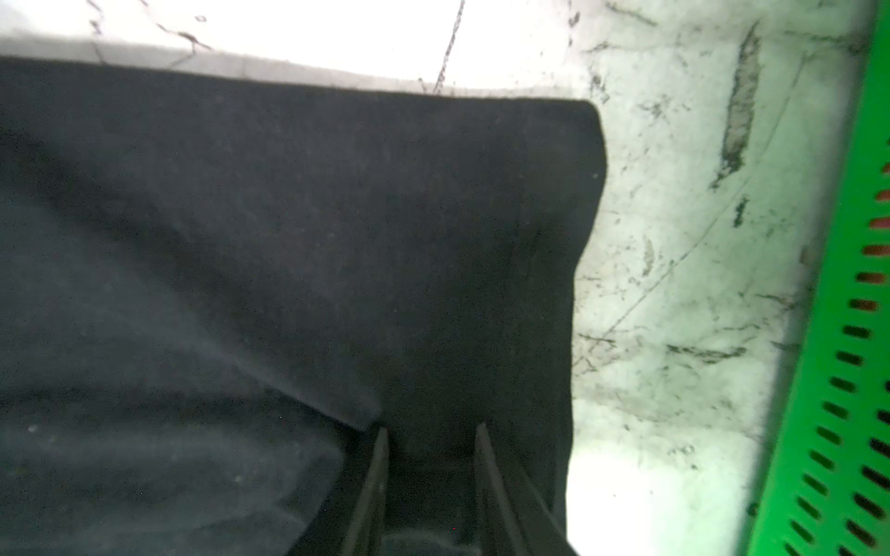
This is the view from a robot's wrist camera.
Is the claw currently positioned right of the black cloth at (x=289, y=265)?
Yep.
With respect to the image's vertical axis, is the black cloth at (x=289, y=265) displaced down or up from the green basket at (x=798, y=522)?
Up.
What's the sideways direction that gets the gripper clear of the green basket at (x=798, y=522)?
Left.
